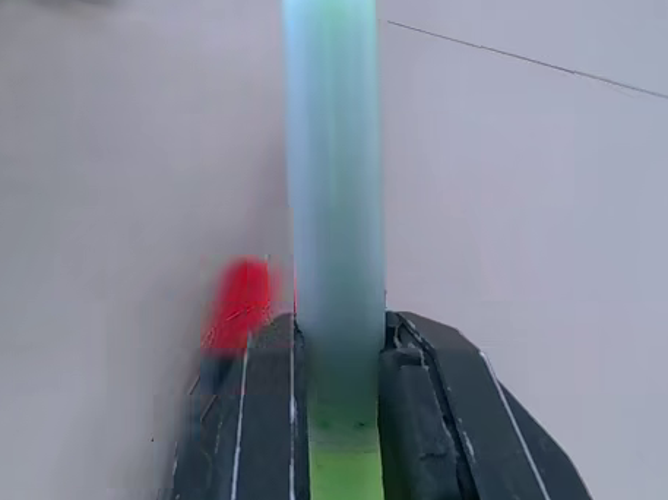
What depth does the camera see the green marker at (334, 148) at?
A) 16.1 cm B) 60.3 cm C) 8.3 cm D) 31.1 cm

C

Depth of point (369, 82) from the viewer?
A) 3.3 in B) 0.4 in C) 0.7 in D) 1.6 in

A

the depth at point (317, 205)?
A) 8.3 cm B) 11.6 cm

A

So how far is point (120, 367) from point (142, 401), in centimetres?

1.3 cm

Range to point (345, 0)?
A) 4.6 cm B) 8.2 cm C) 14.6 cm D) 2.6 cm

B

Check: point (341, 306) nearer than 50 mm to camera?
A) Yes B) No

B

